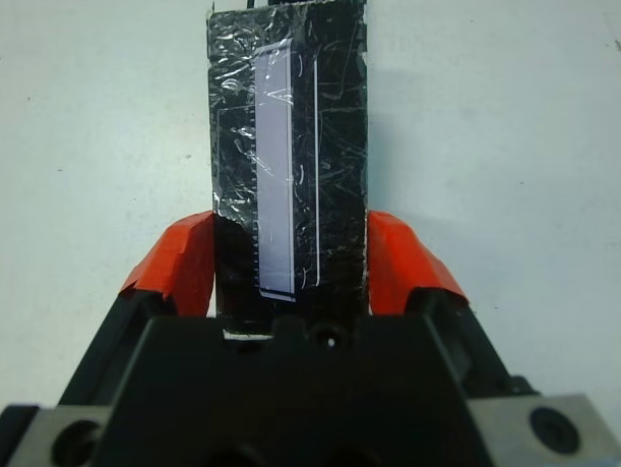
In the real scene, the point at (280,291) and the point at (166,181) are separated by 8.0 cm, point to point.
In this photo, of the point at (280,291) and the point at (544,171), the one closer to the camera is the point at (280,291).
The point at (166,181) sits 14.2 cm from the camera.
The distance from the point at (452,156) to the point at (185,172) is 12.7 cm.
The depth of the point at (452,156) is 15.2 cm.
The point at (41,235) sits 13.2 cm from the camera.
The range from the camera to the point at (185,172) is 14.3 cm.
